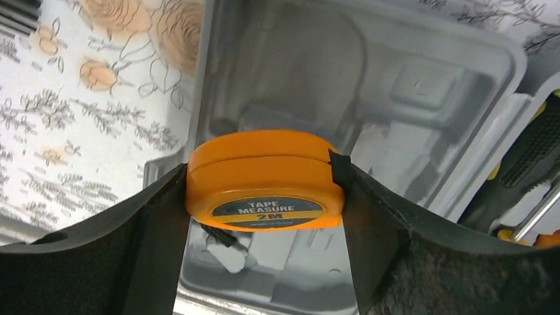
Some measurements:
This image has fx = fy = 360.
the tape measure left-right offset - 0.004m left
